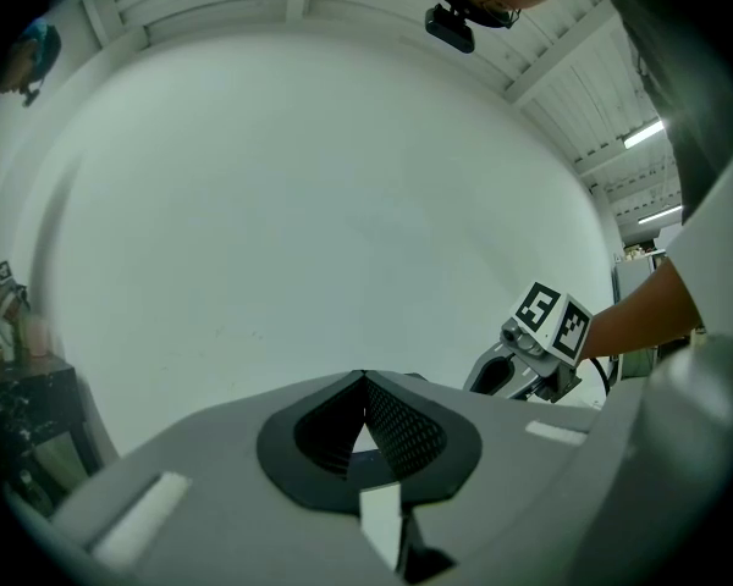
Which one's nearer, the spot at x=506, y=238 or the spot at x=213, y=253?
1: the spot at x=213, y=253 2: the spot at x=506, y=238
1

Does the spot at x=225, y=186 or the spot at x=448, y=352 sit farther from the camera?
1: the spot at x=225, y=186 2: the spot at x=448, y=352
2

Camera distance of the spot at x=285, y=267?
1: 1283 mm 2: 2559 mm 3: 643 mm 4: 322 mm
4

